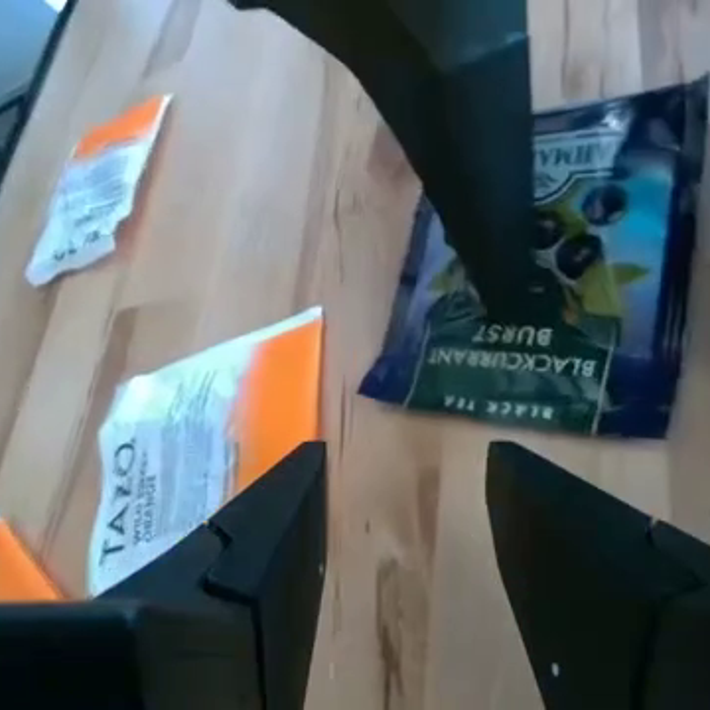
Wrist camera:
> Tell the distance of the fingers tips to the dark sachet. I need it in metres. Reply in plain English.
Roughly 0.038 meters.
